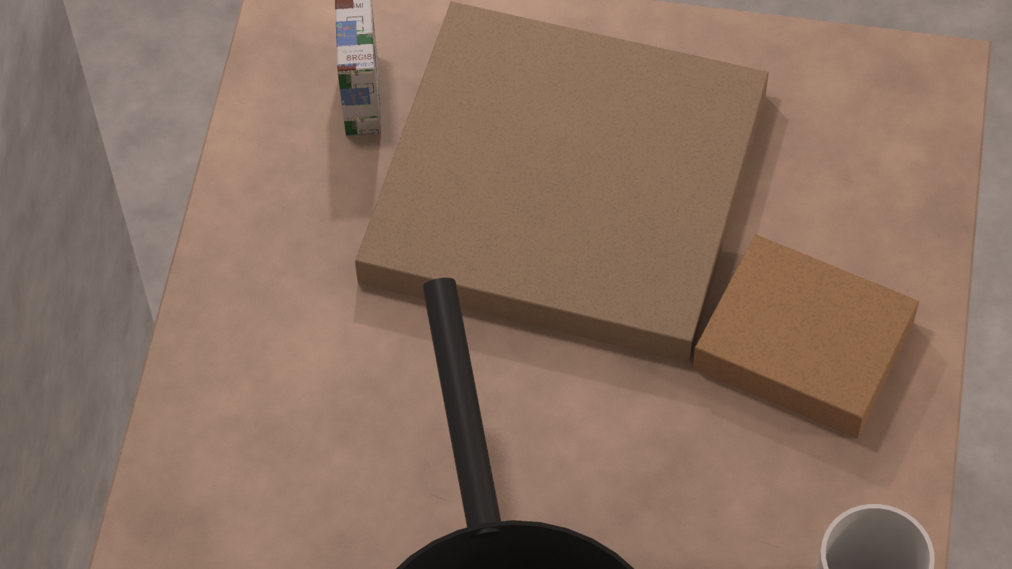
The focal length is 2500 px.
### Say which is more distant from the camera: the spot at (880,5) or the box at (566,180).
The spot at (880,5)

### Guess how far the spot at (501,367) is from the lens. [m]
1.75 meters

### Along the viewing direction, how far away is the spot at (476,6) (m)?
1.87 meters

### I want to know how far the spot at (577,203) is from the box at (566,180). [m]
0.02 meters

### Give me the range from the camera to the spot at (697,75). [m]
1.84 meters

